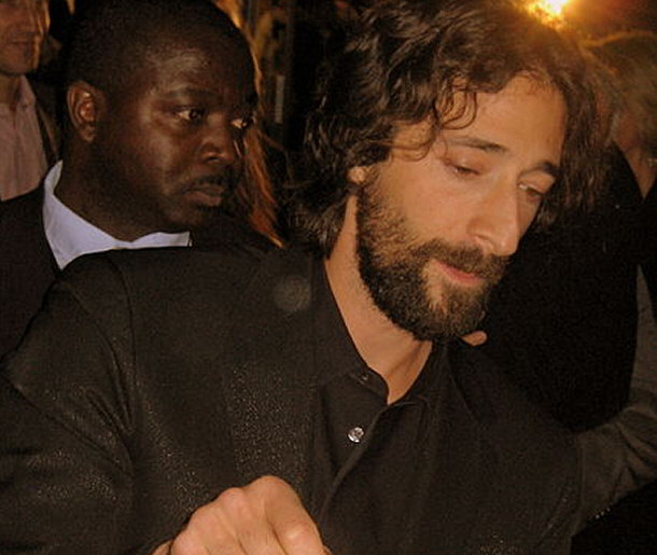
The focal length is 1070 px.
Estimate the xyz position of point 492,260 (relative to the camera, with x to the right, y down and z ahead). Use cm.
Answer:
(31, -3, 204)

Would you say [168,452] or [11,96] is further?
[11,96]

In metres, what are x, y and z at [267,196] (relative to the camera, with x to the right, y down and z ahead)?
(-0.19, -0.25, 3.26)

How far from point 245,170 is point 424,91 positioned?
1.00 meters

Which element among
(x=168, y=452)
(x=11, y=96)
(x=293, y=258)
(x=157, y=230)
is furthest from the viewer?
(x=11, y=96)

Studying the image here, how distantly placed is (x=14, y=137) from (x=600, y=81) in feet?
6.12

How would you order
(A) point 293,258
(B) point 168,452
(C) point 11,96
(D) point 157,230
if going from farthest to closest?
(C) point 11,96 → (D) point 157,230 → (A) point 293,258 → (B) point 168,452

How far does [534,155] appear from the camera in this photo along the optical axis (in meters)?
2.03

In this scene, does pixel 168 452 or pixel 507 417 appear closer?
pixel 168 452

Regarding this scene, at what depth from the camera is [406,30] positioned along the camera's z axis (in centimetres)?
234

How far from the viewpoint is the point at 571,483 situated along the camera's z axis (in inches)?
85.4

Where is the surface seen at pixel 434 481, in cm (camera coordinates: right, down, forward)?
(21, 40, 208)

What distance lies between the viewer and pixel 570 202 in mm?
2594

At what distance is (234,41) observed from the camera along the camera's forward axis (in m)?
2.70

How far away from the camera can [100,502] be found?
170 centimetres

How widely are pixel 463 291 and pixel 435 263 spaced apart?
75 millimetres

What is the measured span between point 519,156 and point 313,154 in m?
0.64

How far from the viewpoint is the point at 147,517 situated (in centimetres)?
180

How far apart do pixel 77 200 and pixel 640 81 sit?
1602 millimetres

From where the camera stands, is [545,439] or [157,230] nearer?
[545,439]

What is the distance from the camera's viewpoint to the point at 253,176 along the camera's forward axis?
3.19 m

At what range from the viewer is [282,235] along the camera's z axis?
353cm

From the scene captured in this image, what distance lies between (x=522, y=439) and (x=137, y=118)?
1.20m
